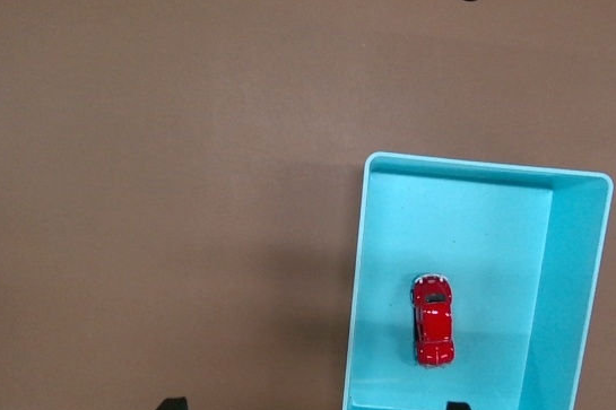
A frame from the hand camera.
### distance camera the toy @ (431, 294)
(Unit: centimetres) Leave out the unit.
50.0

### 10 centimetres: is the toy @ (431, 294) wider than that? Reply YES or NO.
NO.

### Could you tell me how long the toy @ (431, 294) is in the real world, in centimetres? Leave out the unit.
10.4

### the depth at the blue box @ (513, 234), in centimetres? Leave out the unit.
52.7

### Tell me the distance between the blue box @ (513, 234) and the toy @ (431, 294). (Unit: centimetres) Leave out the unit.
12.9

